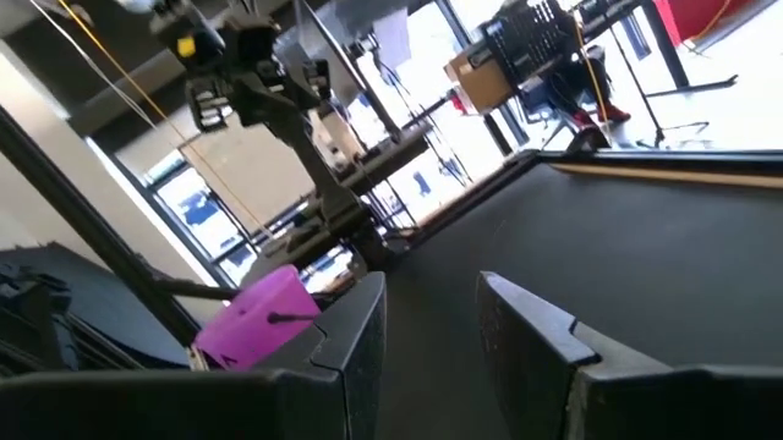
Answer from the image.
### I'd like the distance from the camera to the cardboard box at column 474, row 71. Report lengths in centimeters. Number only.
231.6

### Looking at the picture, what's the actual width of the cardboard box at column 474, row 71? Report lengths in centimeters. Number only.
27.6

